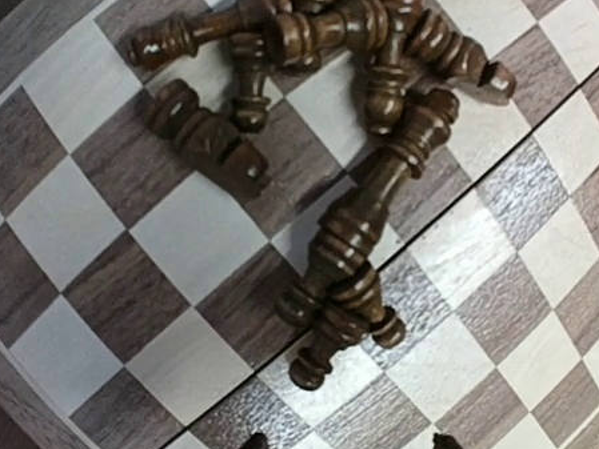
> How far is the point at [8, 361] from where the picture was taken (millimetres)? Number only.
126
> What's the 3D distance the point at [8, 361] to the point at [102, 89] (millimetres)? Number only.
94
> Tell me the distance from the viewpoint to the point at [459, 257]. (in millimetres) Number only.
139
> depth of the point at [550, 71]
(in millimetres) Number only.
137
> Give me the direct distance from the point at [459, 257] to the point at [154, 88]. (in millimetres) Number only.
109
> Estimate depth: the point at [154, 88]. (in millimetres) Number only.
126
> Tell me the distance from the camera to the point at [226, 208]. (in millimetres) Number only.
130
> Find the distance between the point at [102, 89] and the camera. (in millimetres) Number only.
124
